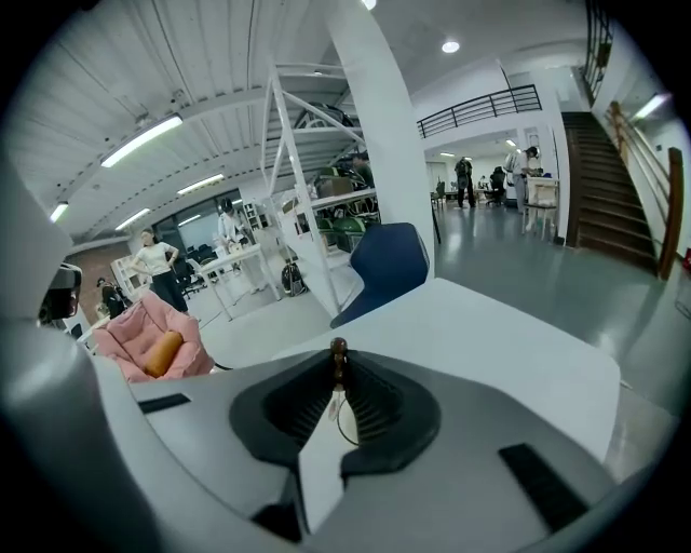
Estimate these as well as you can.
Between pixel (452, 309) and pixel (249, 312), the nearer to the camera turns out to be pixel (452, 309).
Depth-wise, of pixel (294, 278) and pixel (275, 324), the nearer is pixel (275, 324).
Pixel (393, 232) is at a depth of 89.2 cm.
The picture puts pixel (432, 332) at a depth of 37.2 cm.
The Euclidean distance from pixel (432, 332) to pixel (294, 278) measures 201.6 cm.
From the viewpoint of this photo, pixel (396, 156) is 78.8 cm away.
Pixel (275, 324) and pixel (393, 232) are 158.4 cm apart.
